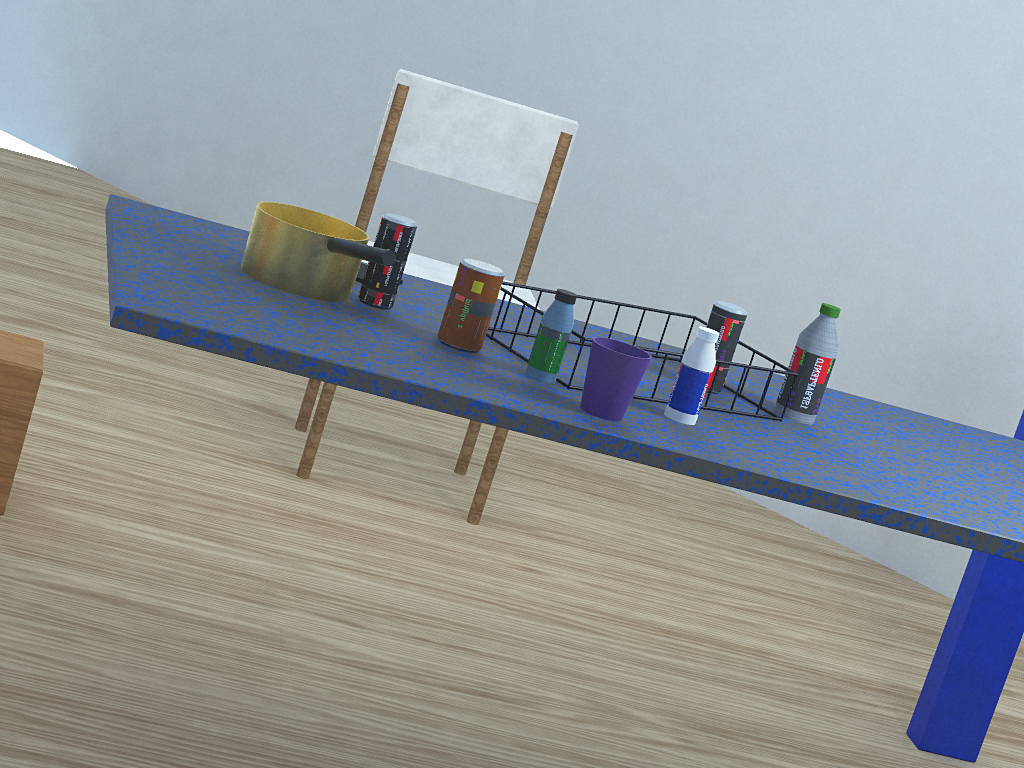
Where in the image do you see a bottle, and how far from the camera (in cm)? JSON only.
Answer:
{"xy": [552, 338], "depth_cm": 360.4}

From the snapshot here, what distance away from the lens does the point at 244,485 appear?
5296 millimetres

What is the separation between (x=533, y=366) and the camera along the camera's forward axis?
361.8 centimetres

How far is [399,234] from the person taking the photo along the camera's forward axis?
373.1 centimetres

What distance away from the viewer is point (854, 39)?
636.8 centimetres

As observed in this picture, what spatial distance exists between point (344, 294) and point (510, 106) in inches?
81.21

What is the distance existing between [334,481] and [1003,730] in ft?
4.912

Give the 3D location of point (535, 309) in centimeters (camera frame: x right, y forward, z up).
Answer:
(3.4, 370.8, 10.7)

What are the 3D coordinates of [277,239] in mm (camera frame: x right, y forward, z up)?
(-334, 3668, 206)

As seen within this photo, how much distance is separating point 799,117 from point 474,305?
2.984m

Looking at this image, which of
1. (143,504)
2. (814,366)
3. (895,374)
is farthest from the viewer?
(895,374)

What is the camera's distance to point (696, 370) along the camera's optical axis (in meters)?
3.623

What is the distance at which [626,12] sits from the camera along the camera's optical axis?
6.788 m

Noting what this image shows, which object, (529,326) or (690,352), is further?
(529,326)

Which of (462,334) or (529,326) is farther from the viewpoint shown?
(529,326)

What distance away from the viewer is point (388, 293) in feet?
12.317

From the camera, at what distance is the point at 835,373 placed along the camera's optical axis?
20.961 feet

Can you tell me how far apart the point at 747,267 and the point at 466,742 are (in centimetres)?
254.3
